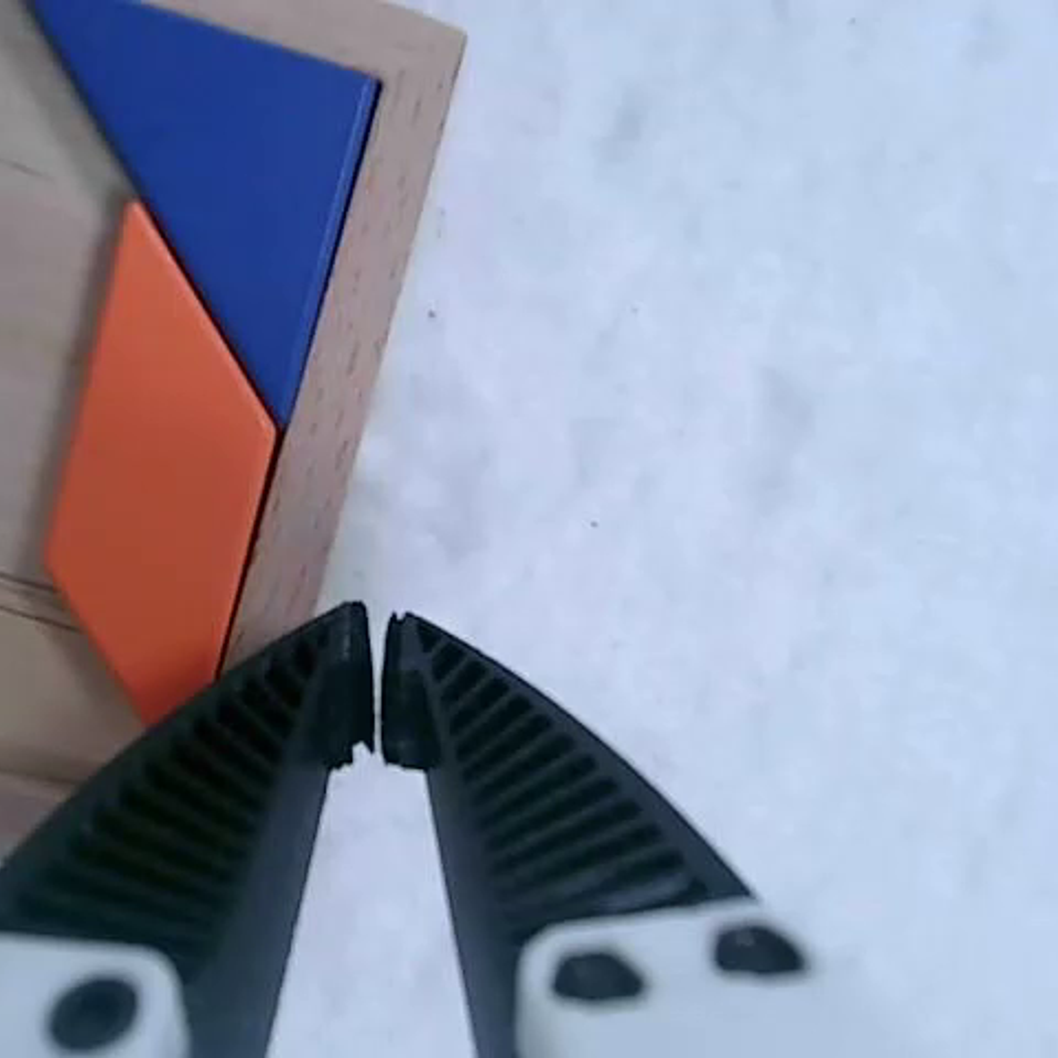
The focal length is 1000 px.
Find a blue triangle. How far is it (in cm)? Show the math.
Position in the image: (234, 131)
Edge pixels: (152, 215), (375, 83)
Apparent span = sqrt((375 - 152)^2 + (215 - 83)^2) = 259 px
Physical span ≈ 3.5 cm
Depth = focal length * physical span / apparent span = 1000 * 3.5 / 259 = 13.5 cm
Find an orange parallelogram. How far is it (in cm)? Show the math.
Position in the image: (175, 435)
Edge pixels: (71, 444), (262, 490)
Apparent span = sqrt((262 - 71)^2 + (490 - 444)^2) = 196 px
Physical span ≈ 2.6 cm
Depth = focal length * physical span / apparent span = 1000 * 2.6 / 196 = 13.3 cm
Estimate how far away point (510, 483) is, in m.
0.143
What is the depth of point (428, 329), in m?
0.143
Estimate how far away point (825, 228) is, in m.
0.149
